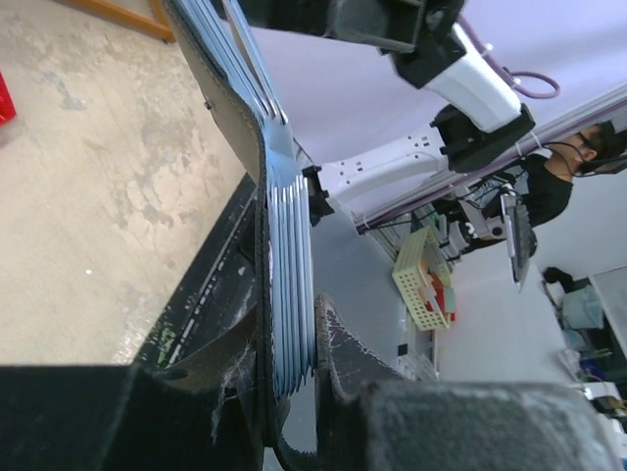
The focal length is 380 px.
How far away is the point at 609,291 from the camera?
279.1 cm

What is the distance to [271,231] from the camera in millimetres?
99

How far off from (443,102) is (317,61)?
27.4 cm

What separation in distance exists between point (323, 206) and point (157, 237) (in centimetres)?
25.2

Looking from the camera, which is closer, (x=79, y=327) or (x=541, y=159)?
(x=79, y=327)

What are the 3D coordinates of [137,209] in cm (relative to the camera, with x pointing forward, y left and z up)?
(50.7, 24.2, 3.9)

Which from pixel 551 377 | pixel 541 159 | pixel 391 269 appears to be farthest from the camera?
pixel 551 377

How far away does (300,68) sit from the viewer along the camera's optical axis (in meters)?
0.797

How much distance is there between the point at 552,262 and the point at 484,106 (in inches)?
118.86

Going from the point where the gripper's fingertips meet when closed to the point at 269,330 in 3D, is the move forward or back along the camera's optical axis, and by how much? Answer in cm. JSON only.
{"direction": "back", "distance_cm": 4.6}

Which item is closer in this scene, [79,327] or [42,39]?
[79,327]

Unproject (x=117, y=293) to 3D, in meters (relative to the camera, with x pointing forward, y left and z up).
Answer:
(0.442, 0.235, -0.064)

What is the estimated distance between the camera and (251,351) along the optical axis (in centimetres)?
8.8

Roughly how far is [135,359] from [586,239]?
10.518 ft

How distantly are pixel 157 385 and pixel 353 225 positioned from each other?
3.163 ft

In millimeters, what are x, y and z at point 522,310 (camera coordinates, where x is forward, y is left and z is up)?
(2822, -1524, -534)

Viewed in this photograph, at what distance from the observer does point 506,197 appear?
0.757 meters

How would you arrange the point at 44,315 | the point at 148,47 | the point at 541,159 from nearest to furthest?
1. the point at 44,315
2. the point at 148,47
3. the point at 541,159

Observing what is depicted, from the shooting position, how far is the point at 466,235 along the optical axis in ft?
4.981

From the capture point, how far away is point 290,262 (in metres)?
0.101

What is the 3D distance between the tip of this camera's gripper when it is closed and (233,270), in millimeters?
472

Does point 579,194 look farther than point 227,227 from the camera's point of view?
Yes

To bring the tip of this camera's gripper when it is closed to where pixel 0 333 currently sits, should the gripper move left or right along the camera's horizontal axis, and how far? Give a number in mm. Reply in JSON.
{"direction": "left", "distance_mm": 282}

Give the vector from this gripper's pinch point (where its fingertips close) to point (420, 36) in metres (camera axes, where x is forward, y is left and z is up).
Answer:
(0.172, -0.095, 0.196)

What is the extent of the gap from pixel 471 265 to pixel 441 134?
3.083 m

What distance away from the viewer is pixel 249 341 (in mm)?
94

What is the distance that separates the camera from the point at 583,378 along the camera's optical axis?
237.7cm
